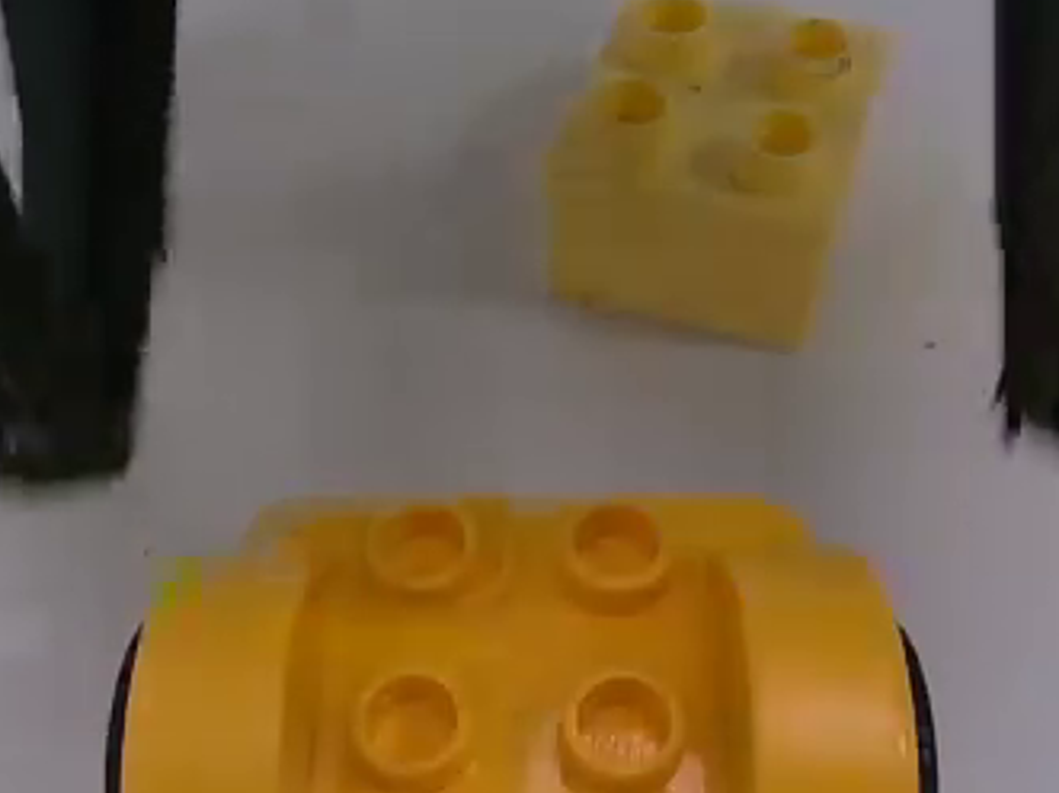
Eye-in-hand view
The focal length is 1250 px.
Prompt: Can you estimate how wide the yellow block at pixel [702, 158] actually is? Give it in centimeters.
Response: I'd estimate 3.2 cm.

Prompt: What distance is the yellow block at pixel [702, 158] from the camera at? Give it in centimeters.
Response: I'd estimate 13.5 cm.

